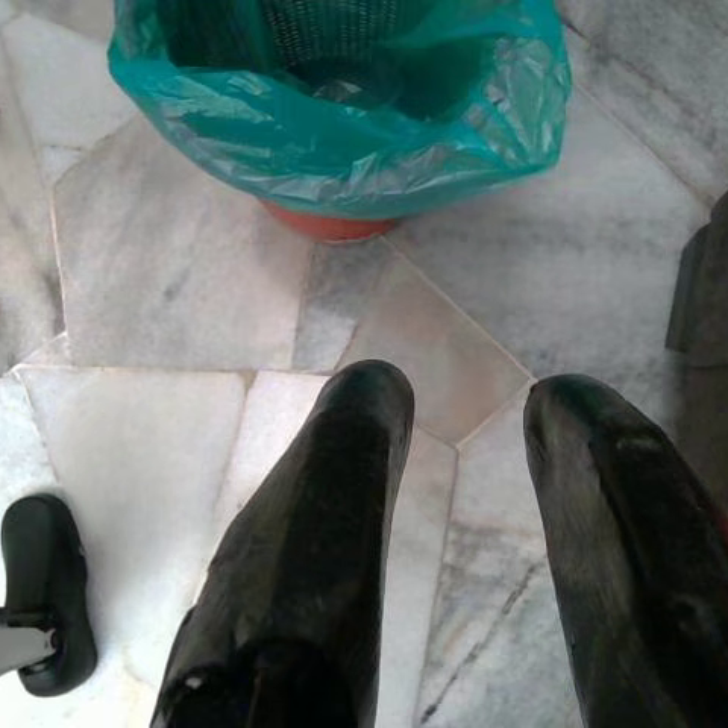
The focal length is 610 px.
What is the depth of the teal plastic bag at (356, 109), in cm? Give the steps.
Real span ≈ 27.1 cm
Opposite edges: (141, 109), (564, 109)
Apparent span = 564 - 141 = 423 px
Distance = focal length × real span / apparent span = 610 × 27.1 / 423 = 39.1 cm
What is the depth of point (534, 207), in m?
0.693
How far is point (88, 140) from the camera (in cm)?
65.1
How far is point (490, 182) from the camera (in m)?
0.415
